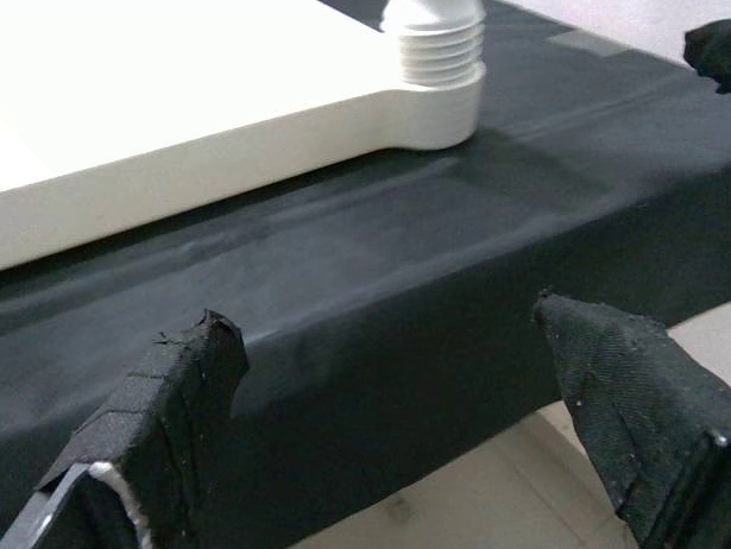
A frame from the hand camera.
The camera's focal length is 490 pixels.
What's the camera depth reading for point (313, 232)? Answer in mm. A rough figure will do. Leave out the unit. 230
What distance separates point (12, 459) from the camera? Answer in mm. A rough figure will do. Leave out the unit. 158
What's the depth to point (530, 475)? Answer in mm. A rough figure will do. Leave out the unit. 856
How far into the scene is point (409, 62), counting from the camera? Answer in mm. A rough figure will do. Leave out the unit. 259
